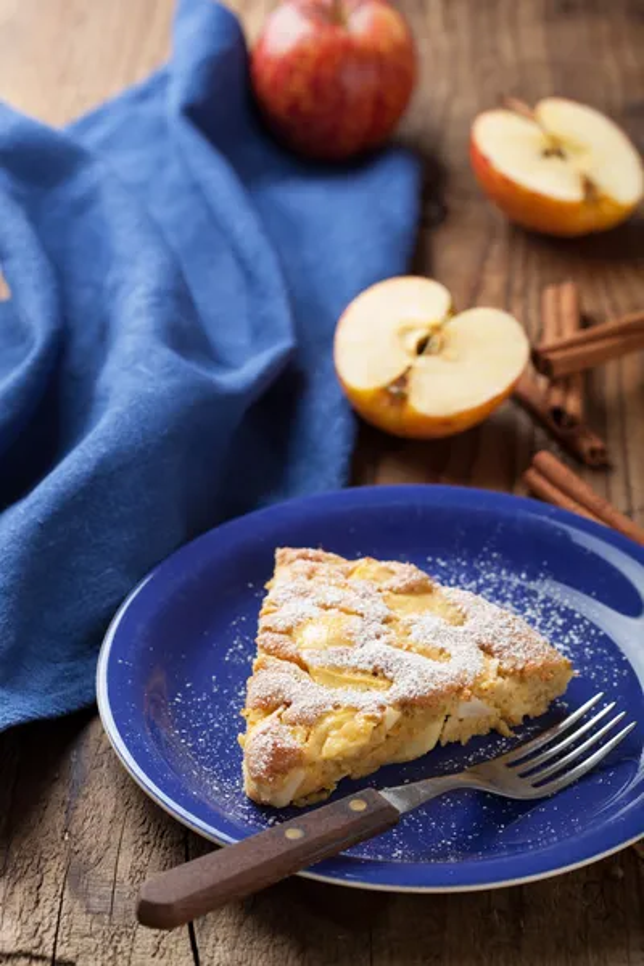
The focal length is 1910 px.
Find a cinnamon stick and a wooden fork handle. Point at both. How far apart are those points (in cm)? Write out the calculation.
Cinnamon stick: at (554, 330), depth ~ 88.3 cm
Wooden fork handle: at (263, 860), depth ~ 57.1 cm
Difference across the image ~ 22.2 cm
Depth difference = 88.3 - 57.1 = 31.2 cm
Total distance = sqrt(difference across the image**2 + depth difference**2) = sqrt(22.2**2 + 31.2**2) = 38.3 cm
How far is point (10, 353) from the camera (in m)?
0.833
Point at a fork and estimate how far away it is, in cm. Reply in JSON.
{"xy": [374, 820], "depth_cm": 59.6}
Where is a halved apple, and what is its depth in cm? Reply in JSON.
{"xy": [425, 359], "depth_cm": 80.7}
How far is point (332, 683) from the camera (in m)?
0.651
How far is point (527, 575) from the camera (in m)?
0.741
